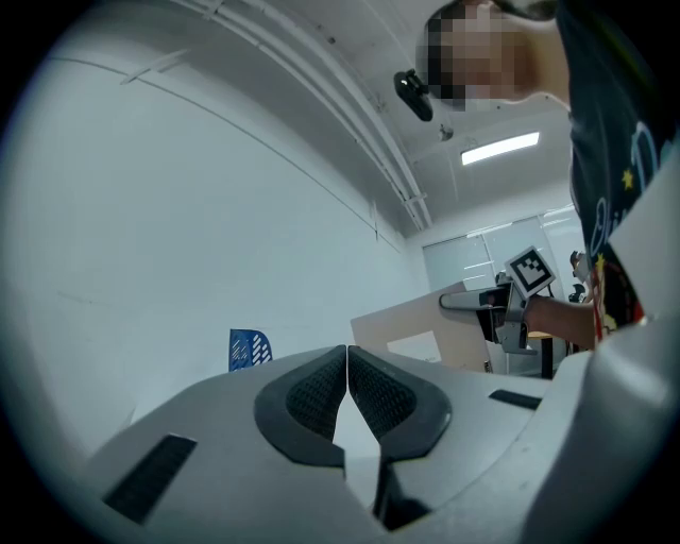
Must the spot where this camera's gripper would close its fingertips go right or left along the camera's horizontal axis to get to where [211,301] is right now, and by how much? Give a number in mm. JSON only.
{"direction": "left", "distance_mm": 501}

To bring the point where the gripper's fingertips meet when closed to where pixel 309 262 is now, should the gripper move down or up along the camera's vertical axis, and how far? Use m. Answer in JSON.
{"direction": "up", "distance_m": 0.106}

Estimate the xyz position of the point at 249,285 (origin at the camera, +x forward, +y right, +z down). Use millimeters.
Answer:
(645, -402, 59)

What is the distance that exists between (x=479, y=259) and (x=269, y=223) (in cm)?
296.9

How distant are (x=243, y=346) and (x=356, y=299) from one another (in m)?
0.95

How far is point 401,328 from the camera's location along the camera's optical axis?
0.914ft

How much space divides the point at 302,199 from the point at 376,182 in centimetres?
188.2

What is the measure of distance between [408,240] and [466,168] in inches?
71.58

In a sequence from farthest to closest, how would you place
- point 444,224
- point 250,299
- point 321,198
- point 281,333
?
point 444,224 > point 321,198 > point 281,333 > point 250,299

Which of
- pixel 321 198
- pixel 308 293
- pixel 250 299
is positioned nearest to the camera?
pixel 250 299

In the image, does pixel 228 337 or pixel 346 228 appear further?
pixel 346 228

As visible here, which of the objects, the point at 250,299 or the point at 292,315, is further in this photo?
the point at 292,315

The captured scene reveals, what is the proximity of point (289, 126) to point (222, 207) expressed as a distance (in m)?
1.09

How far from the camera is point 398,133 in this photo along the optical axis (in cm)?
193.3

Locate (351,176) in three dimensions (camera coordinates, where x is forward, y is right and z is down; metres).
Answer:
(1.751, 0.122, -1.136)

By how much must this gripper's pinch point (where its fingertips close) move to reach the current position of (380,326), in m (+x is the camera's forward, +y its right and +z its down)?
(0.190, 0.070, 0.055)

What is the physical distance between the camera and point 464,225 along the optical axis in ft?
7.71

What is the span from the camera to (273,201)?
2.697 feet

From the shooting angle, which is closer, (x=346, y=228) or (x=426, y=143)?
(x=346, y=228)

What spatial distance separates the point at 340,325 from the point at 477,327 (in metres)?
0.90

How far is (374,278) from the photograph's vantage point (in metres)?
1.56

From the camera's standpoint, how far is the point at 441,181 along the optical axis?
2.64 meters

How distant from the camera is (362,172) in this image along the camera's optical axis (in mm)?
2019

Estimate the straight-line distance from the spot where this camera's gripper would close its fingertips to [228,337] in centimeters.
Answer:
64.5

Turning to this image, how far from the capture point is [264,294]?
690 mm

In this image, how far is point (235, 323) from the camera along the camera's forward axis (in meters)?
0.56

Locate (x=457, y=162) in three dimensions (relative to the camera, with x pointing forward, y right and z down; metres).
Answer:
(2.118, 2.040, -1.929)
